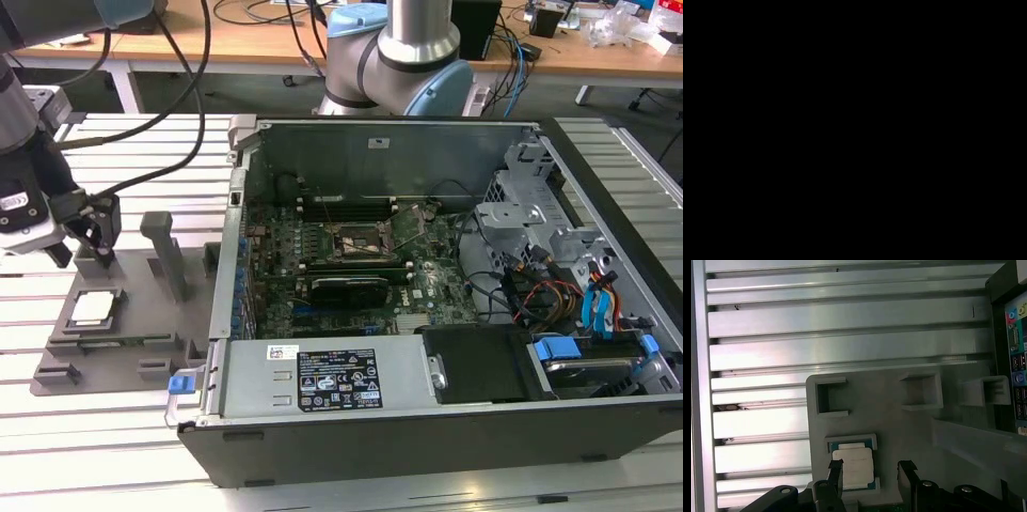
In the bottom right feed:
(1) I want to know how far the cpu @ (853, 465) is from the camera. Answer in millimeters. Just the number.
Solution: 221
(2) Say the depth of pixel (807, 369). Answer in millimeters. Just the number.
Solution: 246
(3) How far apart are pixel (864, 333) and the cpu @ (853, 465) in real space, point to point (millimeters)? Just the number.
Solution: 151
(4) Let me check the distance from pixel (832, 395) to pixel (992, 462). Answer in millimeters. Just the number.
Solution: 163
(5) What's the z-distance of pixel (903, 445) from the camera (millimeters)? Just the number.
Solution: 238
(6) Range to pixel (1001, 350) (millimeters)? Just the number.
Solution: 232
